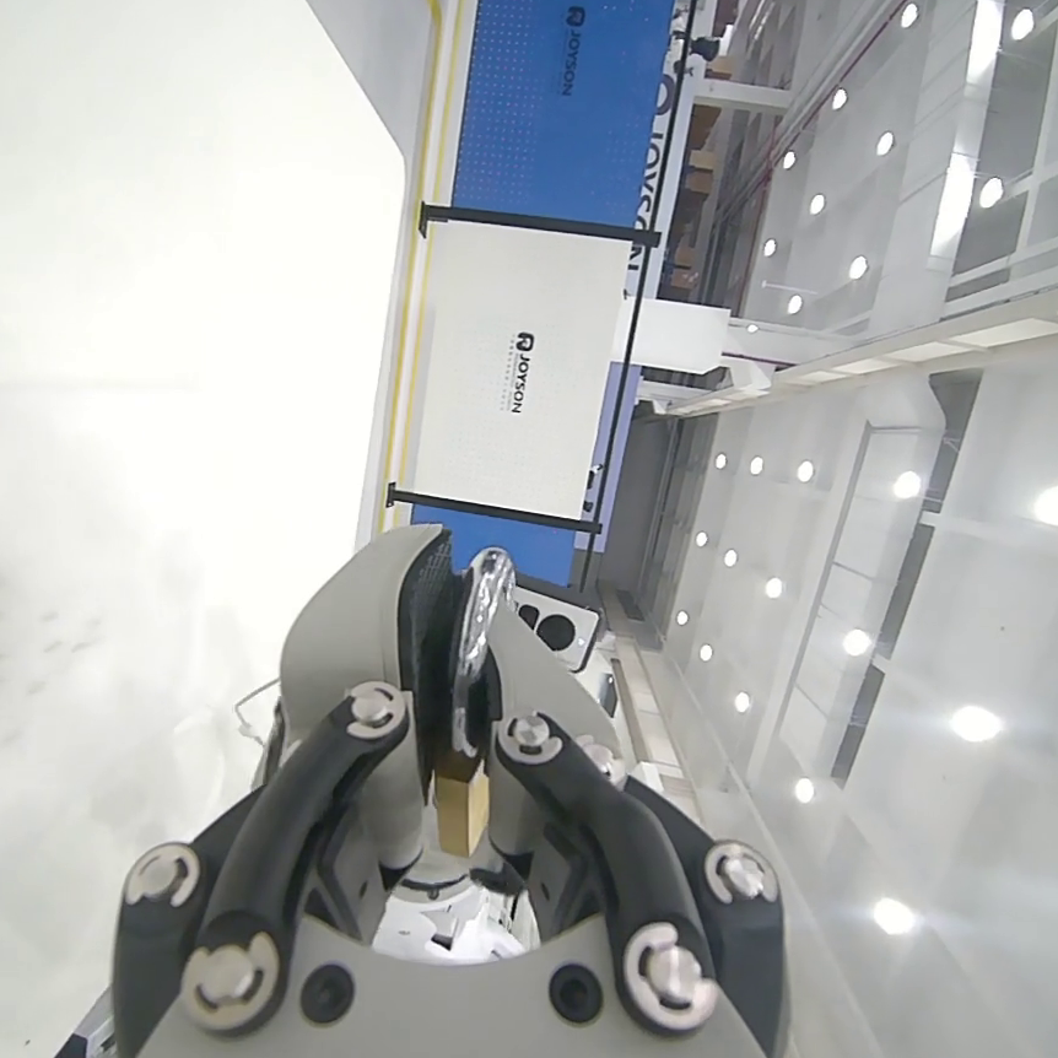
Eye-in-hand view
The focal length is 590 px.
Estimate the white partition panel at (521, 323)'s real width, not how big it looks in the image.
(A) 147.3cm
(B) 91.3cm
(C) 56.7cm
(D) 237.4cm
B
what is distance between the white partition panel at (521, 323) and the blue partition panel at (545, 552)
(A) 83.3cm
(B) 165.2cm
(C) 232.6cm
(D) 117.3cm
D
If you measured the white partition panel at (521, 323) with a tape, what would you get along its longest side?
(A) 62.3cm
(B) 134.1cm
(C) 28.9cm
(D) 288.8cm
B
